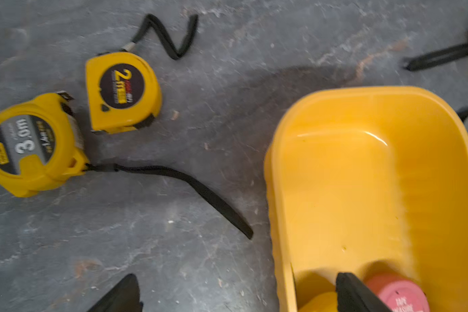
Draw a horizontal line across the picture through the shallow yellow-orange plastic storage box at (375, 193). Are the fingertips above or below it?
Below
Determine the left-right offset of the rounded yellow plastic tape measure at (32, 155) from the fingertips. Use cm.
Left: 14cm
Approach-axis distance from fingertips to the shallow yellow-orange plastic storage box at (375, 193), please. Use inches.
Around 5in
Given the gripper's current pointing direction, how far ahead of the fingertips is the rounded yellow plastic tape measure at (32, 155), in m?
Around 0.08m
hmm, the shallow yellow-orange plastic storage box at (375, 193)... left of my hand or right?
Right
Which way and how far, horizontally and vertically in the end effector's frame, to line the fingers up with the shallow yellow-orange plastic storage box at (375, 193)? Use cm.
Right: 14cm, then down: 4cm
